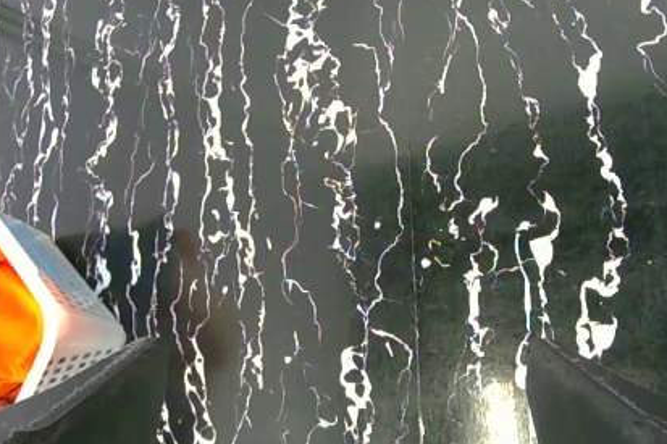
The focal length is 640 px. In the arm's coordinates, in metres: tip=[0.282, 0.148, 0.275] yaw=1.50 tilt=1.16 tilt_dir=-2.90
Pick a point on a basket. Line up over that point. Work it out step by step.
Basket: pixel (54, 315)
Going straight down, the gripper lands at: (610, 375)
Error right in the picture ≈ -0.385 m
Error up in the picture ≈ 0.053 m
Picture right, in the arm's axes = (cos(yaw), sin(yaw)) = (cos(1.50), sin(1.50)) = (0.071, 0.997)
Picture up, in the arm's axes = (-sin(yaw), cos(yaw)) = (-0.997, 0.071)
Move = error right × picture right + error up × picture up = -0.385 × (0.071, 0.997) + 0.053 × (-0.997, 0.071) = (-0.080, -0.380) m
Goal = tip + move = (0.282, 0.148) + (-0.080, -0.380) = (0.202, -0.232) m
Distance to move = √((-0.080)² + (-0.380)²) = 0.388 m
Lined up to begin with (within 0.02 m)? 0.388 ≥ 0.02, so no
